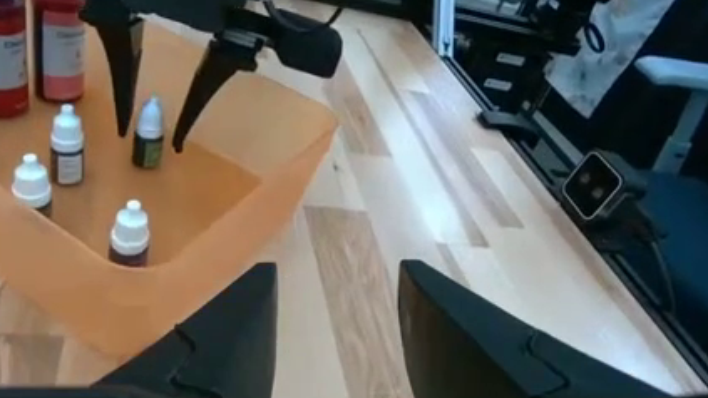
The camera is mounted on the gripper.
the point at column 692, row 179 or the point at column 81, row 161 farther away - The point at column 692, row 179.
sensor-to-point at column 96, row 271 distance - 0.201 meters.
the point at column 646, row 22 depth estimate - 2.495 meters.
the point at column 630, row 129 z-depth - 2.407 meters.
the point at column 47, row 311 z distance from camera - 0.241 meters.
